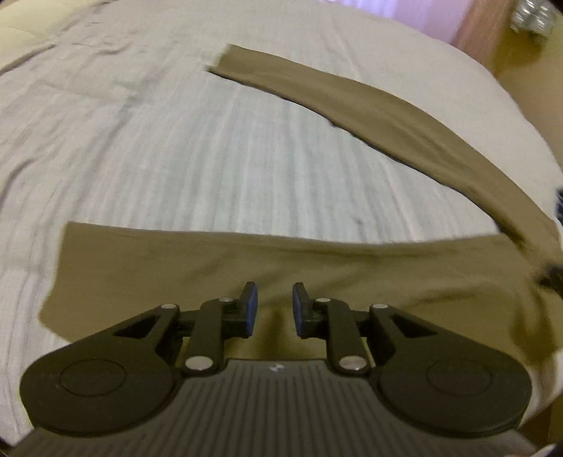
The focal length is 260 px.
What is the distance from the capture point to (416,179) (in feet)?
0.995

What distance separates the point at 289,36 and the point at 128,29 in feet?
1.205

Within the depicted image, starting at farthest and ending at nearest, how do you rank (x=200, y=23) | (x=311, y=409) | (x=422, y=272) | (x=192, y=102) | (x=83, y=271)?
(x=200, y=23)
(x=192, y=102)
(x=422, y=272)
(x=83, y=271)
(x=311, y=409)

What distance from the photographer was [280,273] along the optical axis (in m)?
0.198

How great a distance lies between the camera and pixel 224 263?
0.203m

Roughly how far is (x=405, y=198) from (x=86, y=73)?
508 mm

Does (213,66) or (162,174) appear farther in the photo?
(213,66)

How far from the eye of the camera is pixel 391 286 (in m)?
0.215

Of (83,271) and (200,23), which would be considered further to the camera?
(200,23)

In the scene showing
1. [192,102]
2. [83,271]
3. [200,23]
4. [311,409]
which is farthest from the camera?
[200,23]

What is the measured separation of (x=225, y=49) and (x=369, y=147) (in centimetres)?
31.1

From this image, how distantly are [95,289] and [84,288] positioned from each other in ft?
0.038

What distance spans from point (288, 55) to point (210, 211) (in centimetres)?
35.8

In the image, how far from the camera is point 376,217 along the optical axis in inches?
10.11

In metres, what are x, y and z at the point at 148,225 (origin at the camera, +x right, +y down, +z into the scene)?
(-0.109, 0.000, 0.209)

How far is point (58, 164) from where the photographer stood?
8.37 inches

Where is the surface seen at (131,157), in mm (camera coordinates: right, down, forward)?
(-153, -72, 242)

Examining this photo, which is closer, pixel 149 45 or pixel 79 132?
pixel 79 132

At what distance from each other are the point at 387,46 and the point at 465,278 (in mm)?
663

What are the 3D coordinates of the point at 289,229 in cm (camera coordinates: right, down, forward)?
(1.2, 0.3, 23.0)

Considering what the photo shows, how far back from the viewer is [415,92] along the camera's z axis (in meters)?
0.441

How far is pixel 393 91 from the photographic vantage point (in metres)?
0.415

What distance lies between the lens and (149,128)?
0.872ft
